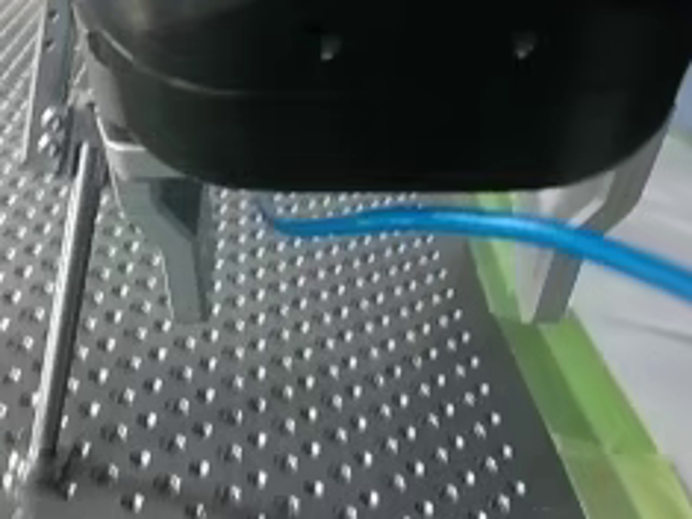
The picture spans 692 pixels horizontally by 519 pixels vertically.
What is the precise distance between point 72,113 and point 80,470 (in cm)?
12.2

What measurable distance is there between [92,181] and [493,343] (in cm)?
25.0

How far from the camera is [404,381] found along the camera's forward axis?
0.378 m

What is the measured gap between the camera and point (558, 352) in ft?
1.444

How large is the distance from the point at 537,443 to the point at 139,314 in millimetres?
172

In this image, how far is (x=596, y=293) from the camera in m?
0.516

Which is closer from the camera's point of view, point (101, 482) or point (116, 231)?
point (101, 482)

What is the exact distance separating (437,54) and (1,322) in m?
0.291

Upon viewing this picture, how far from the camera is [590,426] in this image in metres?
0.391

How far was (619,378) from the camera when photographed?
1.427 ft

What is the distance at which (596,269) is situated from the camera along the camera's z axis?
1.792 feet

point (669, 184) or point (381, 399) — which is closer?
point (381, 399)

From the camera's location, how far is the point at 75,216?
233 millimetres

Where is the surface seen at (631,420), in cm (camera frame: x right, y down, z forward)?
(12.6, 7.1, 40.5)

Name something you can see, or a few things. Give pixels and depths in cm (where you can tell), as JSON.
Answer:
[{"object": "blue cable", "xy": [608, 260]}, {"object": "thin upright post", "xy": [63, 317], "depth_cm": 24.9}]

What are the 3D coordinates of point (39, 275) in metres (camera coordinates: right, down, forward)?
(-0.128, 0.007, 0.367)

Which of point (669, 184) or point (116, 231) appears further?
point (669, 184)

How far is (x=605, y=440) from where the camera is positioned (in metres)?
0.384
